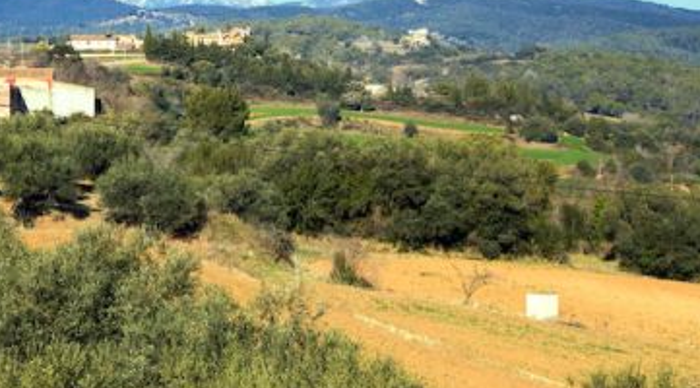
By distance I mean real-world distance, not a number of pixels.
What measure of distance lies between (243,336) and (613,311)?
27124 mm

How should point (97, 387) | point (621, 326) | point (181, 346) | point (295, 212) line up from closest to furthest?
point (97, 387)
point (181, 346)
point (621, 326)
point (295, 212)

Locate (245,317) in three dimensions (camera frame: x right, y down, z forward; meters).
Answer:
(-1.55, 1.83, 17.55)

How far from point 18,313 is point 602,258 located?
44013 mm

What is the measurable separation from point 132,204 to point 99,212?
4.14m

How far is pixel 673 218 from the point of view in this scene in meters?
54.3

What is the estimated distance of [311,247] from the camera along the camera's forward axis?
49.2 meters

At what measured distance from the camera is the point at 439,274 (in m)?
46.1

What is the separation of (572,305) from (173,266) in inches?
952

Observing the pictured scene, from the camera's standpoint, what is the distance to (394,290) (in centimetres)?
4158

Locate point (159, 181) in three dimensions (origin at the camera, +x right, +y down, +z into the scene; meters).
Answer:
(-7.10, -0.47, 44.16)

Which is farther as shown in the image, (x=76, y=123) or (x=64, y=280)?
(x=76, y=123)

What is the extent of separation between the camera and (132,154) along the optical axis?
52705 millimetres

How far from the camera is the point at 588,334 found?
1377 inches

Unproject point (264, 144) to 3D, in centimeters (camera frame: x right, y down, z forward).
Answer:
(-466, -270, 6460)

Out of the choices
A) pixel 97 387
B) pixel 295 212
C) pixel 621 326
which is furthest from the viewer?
pixel 295 212

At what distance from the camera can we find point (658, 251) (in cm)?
5332

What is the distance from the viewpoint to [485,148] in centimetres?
6062

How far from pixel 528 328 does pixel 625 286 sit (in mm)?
14733

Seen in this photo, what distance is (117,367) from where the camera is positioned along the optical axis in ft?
46.8

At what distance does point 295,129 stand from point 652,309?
4073 cm

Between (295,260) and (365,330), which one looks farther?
(295,260)
